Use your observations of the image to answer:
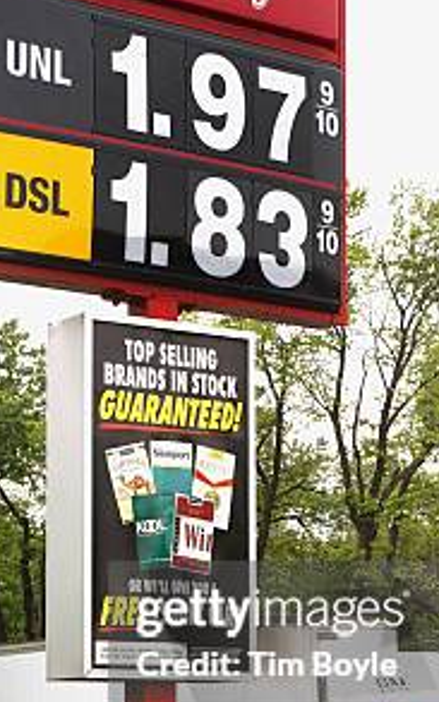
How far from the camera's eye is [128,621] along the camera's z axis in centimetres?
1149

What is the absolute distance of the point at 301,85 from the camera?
42.4ft

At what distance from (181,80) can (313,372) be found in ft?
159

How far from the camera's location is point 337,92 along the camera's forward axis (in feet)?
43.4

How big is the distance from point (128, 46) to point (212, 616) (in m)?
3.17

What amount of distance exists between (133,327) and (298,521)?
168ft

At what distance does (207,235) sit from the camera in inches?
481

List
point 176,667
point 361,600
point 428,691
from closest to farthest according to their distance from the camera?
point 176,667 → point 428,691 → point 361,600

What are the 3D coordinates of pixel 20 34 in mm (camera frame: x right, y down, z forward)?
(-1065, -1694, 11806)

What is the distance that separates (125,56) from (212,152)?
2.35 ft

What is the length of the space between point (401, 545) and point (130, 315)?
50.0 meters

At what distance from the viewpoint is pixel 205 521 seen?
11.9m

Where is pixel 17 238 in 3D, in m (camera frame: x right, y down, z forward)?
(-1.05, -0.59, 11.51)

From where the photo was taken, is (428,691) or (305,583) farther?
(305,583)

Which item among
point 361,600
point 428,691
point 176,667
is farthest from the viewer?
point 361,600

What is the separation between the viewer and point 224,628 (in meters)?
11.9

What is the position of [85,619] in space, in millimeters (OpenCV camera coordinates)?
(-694, 1388, 11342)

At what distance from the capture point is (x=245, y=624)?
1198 cm

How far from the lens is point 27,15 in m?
11.9

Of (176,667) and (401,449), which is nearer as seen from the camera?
(176,667)

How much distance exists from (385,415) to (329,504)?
2930 mm

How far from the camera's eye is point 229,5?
1277 centimetres

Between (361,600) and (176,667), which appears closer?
(176,667)
